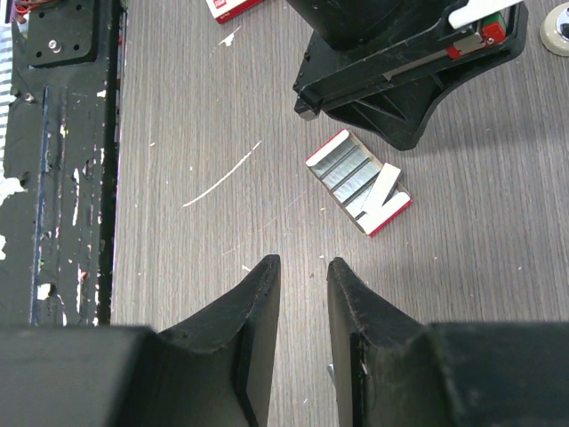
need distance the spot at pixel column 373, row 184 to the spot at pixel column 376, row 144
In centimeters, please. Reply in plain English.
Measured in 3D, the distance from the spot at pixel column 373, row 184 to the spot at pixel column 376, row 144 is 3.1 centimeters.
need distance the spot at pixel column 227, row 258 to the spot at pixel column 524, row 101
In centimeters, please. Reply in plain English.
Measured in 3D, the distance from the spot at pixel column 227, row 258 to the spot at pixel column 524, row 101 is 24.0 centimeters.
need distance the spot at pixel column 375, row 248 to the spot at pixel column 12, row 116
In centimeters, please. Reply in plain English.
Measured in 3D, the distance from the spot at pixel column 375, row 248 to the spot at pixel column 12, row 116 is 34.9 centimeters.
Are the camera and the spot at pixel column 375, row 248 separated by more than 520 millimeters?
No.
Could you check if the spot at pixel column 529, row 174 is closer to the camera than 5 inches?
No.
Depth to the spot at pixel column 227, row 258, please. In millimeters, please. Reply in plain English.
The spot at pixel column 227, row 258 lies at roughly 295 millimeters from the camera.
